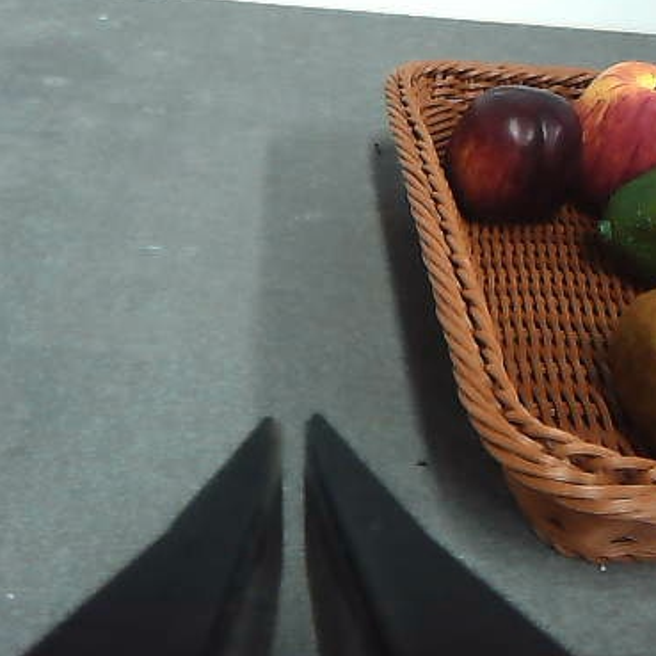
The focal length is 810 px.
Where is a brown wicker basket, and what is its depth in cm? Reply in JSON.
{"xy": [532, 299], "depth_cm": 34.5}
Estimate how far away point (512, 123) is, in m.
0.367
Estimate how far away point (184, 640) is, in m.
0.070
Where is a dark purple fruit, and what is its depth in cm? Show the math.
Pixel: (516, 143)
Edges: (514, 86), (514, 219)
Apparent size = 219 − 86 = 133 px
Real size ≈ 6.3 cm
Depth = focal length × real size ÷ apparent size = 810 × 6.3 ÷ 133 = 38.4 cm
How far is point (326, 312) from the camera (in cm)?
34.2
